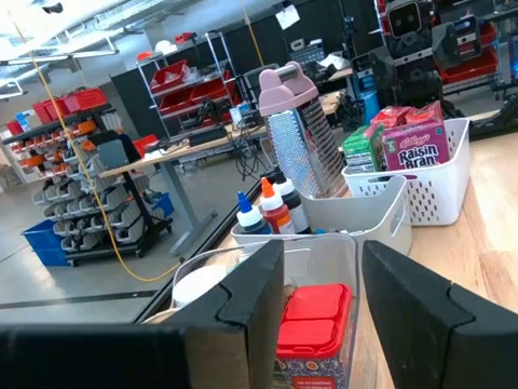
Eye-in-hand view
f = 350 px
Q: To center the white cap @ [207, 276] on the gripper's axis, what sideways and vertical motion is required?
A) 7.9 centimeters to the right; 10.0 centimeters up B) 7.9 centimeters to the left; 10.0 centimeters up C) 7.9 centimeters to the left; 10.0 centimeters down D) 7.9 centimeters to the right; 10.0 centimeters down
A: C) 7.9 centimeters to the left; 10.0 centimeters down
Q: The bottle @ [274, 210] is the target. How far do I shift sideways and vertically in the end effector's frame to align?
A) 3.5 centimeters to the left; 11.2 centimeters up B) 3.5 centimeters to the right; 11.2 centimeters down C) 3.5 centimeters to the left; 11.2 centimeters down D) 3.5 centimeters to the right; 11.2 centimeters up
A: C) 3.5 centimeters to the left; 11.2 centimeters down
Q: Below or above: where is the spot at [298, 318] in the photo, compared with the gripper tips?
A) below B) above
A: A) below
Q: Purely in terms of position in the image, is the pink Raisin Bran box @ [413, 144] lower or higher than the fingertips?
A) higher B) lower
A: A) higher
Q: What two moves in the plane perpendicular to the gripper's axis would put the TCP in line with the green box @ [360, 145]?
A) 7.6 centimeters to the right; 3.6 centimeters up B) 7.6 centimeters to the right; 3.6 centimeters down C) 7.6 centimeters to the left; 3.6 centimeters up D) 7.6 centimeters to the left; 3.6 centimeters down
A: B) 7.6 centimeters to the right; 3.6 centimeters down
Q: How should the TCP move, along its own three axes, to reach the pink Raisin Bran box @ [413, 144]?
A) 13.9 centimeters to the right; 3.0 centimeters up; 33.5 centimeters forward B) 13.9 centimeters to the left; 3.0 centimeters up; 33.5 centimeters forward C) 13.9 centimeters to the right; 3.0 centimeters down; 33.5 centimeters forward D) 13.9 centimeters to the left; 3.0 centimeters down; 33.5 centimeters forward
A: C) 13.9 centimeters to the right; 3.0 centimeters down; 33.5 centimeters forward
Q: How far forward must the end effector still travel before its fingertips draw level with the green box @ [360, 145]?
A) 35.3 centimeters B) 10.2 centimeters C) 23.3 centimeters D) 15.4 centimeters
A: A) 35.3 centimeters
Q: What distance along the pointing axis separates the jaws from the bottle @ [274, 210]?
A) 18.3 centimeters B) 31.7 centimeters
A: B) 31.7 centimeters
